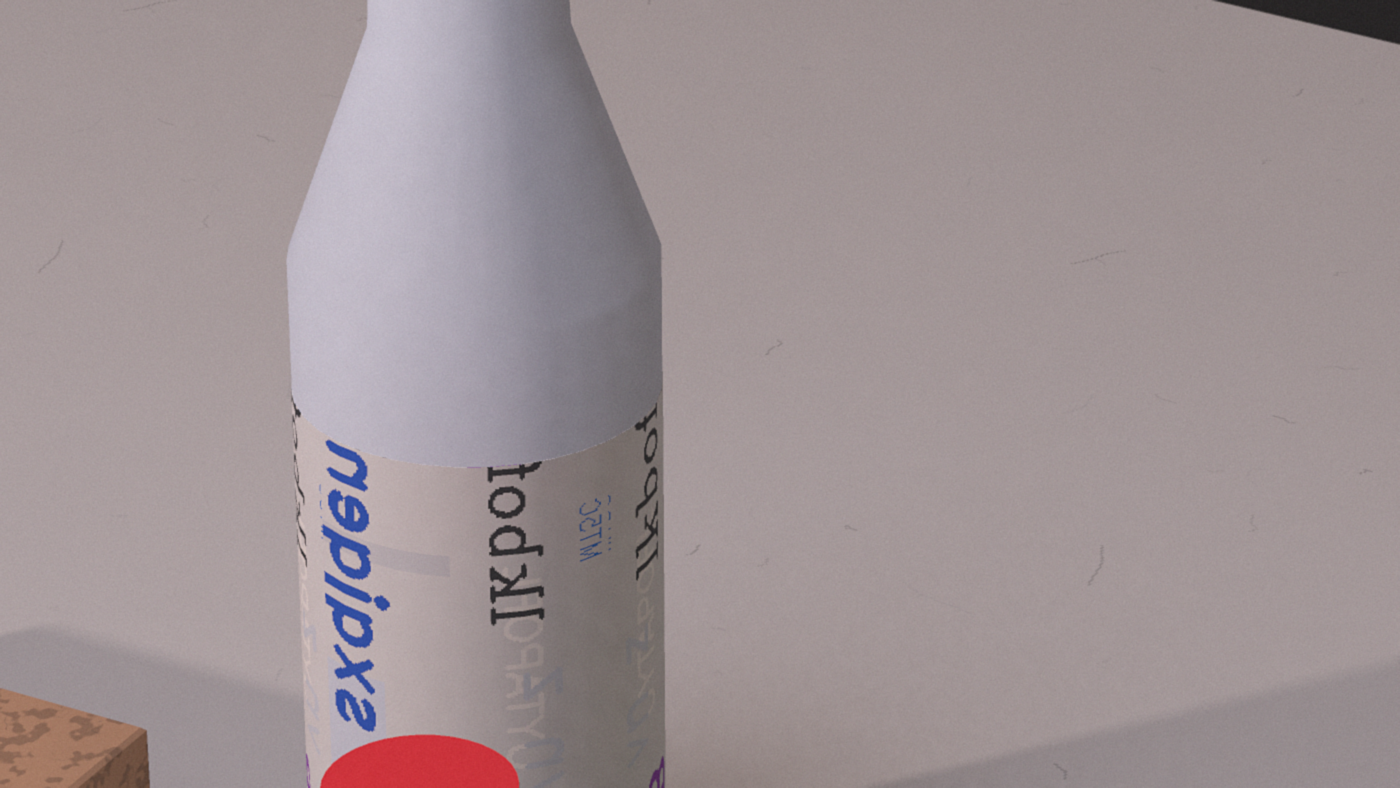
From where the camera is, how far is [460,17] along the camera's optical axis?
0.851 meters

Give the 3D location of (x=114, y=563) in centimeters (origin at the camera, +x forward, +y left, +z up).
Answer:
(108.0, 11.4, -3.3)

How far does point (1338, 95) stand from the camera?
4.189 ft

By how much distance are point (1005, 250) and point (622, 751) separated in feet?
1.051

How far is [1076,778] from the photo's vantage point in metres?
1.008

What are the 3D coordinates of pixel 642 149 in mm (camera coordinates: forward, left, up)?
(1251, 13, 55)

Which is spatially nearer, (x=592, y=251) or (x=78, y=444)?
(x=592, y=251)

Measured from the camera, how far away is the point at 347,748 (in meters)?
0.904

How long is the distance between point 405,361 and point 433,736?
6.0 centimetres

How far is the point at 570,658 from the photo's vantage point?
0.891 meters

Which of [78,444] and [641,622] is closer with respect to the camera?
[641,622]

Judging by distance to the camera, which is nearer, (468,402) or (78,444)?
(468,402)

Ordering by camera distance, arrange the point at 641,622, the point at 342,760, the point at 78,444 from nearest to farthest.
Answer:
1. the point at 342,760
2. the point at 641,622
3. the point at 78,444

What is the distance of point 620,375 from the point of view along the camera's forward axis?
0.876 m

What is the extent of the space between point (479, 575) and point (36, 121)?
41.4 cm

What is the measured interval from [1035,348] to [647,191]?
11.3cm

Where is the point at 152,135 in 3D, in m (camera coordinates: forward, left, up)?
(1.259, 0.124, 0.059)

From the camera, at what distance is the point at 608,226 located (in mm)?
869

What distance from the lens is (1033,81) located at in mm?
1284

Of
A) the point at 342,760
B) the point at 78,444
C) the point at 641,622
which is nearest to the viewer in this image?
the point at 342,760

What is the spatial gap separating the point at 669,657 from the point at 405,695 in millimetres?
161

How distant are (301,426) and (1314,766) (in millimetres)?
224

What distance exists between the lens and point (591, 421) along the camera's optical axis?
0.874m
